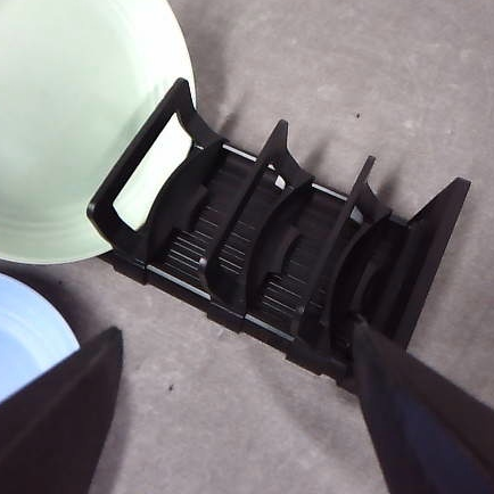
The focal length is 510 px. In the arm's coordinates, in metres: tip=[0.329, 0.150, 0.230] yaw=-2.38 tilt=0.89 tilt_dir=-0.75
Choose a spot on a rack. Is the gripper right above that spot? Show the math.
Rack: at (283, 256)
Where the gripper would land: (257, 442)
Offset right in the image ~ 0.019 m
Offset up in the image ~ 0.107 m
Image right, in the arm's axes = (cos(yaw), sin(yaw)) = (cos(-2.38), sin(-2.38)) = (-0.724, -0.690)
Image up, in the arm's axes = (-sin(yaw), cos(yaw)) = (0.690, -0.724)
Move = offset right * image right + offset up * image up = 0.019 * (-0.724, -0.690) + 0.107 * (0.690, -0.724) = (0.060, -0.091) m
Goal = tip + move = (0.329, 0.150) + (0.060, -0.091) = (0.389, 0.059) m
Length of the move = sqrt(0.060**2 + (-0.091)**2) = 0.109 m
Lined up (within 0.02 m)? 0.109 >= 0.02, so no
